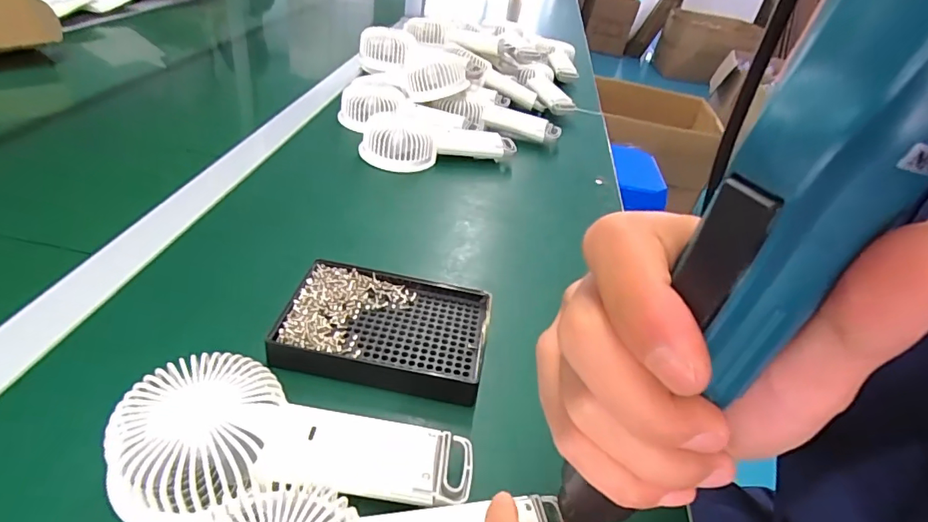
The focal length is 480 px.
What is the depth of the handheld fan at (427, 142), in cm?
59.1
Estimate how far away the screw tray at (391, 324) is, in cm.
33.7
